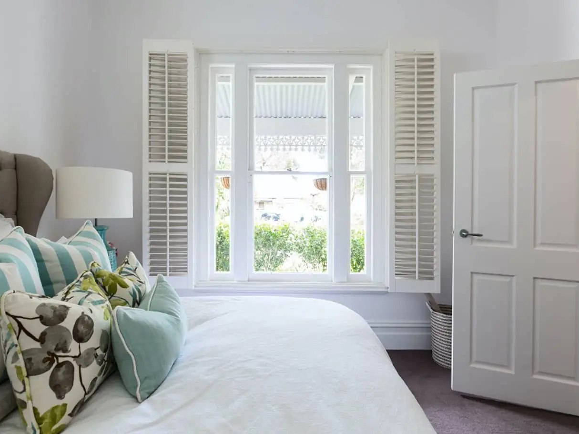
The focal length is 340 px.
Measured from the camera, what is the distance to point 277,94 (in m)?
2.80

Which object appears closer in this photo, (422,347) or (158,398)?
(158,398)

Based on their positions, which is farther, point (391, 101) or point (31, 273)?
point (391, 101)

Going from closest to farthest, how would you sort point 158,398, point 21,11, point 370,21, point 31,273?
point 158,398
point 31,273
point 21,11
point 370,21

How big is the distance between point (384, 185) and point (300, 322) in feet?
5.45

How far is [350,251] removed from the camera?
2779mm

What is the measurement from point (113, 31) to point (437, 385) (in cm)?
346

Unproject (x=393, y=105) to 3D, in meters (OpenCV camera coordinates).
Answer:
(0.76, -0.82, 2.57)

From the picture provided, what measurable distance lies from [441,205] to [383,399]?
2207 mm

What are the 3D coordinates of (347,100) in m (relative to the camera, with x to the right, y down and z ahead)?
(0.45, -0.92, 2.73)

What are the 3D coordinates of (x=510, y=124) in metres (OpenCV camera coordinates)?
(1.31, -0.55, 2.10)

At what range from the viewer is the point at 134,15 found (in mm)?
2629

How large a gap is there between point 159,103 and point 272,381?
87.8 inches

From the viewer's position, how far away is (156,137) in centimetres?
251

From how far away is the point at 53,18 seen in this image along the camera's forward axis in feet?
6.98

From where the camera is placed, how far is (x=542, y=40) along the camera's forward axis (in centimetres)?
240

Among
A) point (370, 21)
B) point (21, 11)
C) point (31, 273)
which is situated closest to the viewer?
point (31, 273)

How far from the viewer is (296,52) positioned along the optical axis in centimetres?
265

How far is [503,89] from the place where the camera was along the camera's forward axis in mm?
2116

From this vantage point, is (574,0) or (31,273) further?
(574,0)

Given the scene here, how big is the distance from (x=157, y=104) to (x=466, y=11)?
2.49 metres

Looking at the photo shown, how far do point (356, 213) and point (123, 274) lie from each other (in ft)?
6.39

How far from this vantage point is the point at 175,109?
8.17 ft
